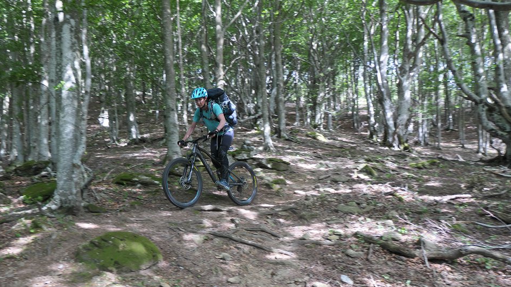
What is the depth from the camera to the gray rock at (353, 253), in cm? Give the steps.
Edges: (343, 251), (363, 255)
True size across the view ≈ 31.4 cm
Size in pixels = √((363 - 343)² + (255 - 251)²) = 20 px
Focal length ≈ 350 px
Distance = focal length · true size / size in pixels = 350 · 31.4 / 20 = 549.5 cm
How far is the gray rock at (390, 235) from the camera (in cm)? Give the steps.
Edges: (382, 235), (401, 237)
True size across the view ≈ 32.4 cm
Size in pixels = √((401 - 382)² + (237 - 235)²) = 19 px
Distance = focal length · true size / size in pixels = 350 · 32.4 / 19 = 596.8 cm
